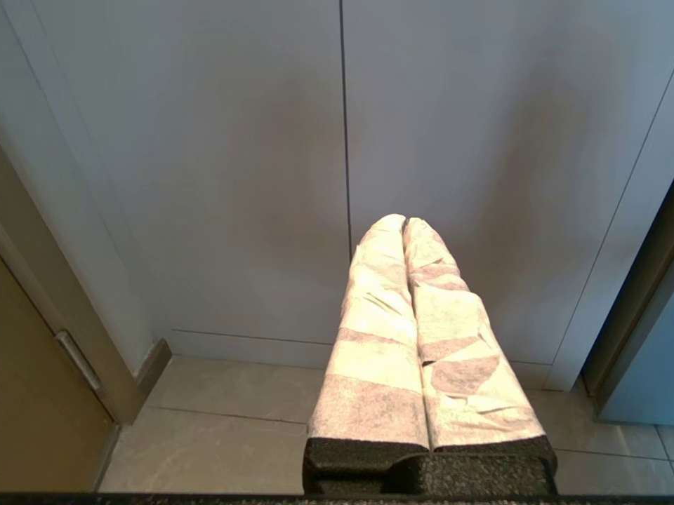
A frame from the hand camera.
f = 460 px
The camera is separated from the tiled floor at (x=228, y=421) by 109.1 centimeters.
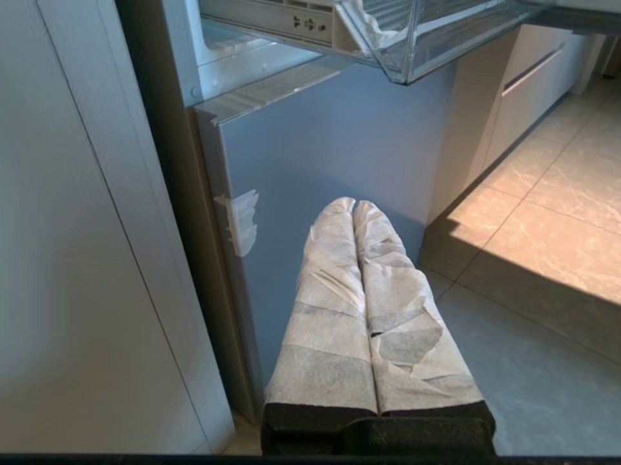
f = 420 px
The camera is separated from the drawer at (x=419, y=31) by 36.9 centimeters.
